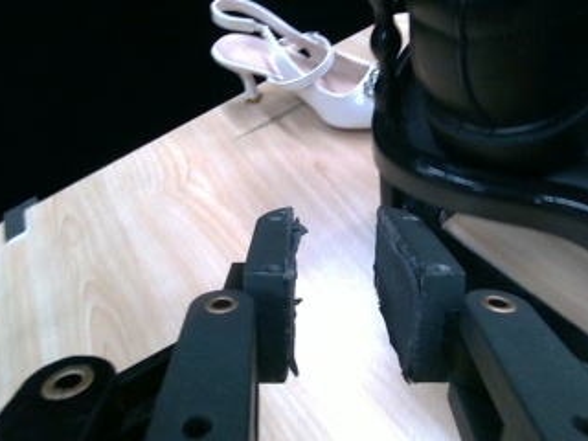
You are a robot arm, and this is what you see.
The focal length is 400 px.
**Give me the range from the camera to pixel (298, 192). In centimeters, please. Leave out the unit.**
35

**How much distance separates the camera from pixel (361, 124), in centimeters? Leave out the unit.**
37

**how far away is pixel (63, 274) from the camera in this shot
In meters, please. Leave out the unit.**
0.35

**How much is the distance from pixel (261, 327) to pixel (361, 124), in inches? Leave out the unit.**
13

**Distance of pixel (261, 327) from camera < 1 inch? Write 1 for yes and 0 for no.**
0

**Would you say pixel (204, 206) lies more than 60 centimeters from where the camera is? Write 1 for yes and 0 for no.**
0

